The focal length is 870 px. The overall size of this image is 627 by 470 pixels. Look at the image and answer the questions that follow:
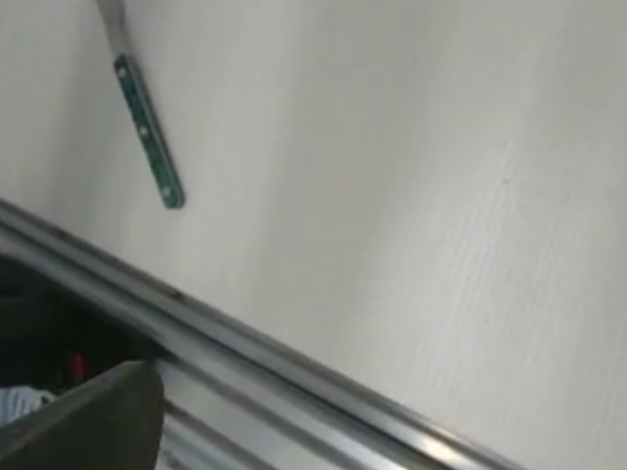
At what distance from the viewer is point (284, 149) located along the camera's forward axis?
508 mm

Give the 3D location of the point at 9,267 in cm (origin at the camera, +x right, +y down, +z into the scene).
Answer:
(-22.3, 2.4, 68.1)

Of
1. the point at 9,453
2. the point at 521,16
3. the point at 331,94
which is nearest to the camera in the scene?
the point at 9,453

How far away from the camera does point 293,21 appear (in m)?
0.508

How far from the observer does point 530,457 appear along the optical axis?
1.296 feet

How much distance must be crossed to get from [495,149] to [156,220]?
0.845ft

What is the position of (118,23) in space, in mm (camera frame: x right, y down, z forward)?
(-130, -144, 618)

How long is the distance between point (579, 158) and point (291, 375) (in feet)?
0.700

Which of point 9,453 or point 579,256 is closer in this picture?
point 9,453

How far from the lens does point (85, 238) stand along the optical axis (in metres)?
0.637

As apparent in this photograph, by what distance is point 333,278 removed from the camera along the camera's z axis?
47.9 centimetres

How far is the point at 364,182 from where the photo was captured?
1.532 feet

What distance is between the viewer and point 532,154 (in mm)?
397

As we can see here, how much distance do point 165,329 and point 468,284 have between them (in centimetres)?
23.1

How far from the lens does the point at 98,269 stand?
0.624 metres

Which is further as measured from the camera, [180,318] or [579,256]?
[180,318]

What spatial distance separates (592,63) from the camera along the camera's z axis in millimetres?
378

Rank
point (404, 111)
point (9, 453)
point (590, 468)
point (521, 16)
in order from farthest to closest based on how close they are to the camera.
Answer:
1. point (404, 111)
2. point (521, 16)
3. point (590, 468)
4. point (9, 453)

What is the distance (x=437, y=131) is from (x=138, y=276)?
25.5 cm

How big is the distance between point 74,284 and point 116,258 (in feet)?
0.139

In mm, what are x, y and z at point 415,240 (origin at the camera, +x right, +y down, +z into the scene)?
(53, 3, 443)

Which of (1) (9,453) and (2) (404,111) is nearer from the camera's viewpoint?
(1) (9,453)

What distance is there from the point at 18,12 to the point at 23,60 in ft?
0.131
